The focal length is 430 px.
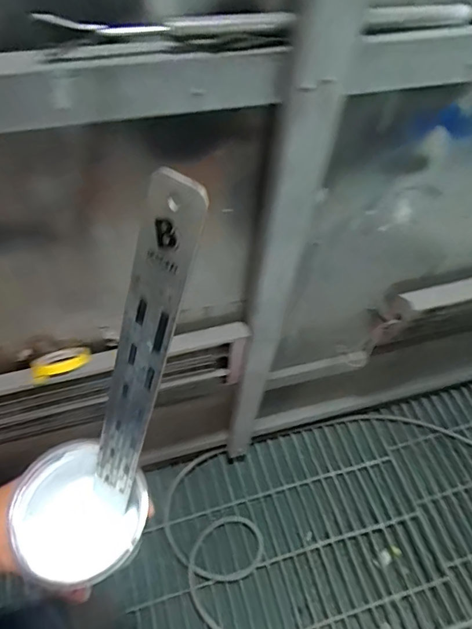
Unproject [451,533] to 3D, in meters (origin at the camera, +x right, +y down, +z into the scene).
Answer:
(0.691, 0.702, 1.377)

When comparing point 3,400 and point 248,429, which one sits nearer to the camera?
point 3,400

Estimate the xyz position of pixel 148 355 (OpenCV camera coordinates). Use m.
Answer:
(-0.047, 0.022, 0.231)

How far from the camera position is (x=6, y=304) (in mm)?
625

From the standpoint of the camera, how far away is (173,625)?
1183mm

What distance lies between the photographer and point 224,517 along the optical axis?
134.9 cm

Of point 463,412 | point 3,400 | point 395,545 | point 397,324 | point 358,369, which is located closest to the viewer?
point 3,400

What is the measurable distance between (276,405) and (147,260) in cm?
116.5

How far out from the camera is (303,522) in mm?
1379

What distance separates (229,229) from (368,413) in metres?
1.153

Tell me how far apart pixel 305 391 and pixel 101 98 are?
104.1 centimetres

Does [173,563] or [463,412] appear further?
[463,412]

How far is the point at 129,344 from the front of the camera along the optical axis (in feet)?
0.774

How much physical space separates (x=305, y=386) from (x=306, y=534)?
0.500 m

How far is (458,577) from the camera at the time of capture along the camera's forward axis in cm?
129.5

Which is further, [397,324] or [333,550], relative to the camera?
[333,550]

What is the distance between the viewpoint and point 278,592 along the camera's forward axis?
125.4 cm

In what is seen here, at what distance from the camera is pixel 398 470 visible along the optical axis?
148.6 cm

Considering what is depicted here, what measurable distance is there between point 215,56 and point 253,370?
2.227 feet

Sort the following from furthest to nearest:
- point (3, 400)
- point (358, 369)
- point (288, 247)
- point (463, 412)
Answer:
point (463, 412), point (358, 369), point (3, 400), point (288, 247)

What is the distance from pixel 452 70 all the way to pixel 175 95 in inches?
12.65

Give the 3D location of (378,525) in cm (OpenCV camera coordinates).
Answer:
(45.7, 67.5, 137.2)

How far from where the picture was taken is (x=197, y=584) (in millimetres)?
1231
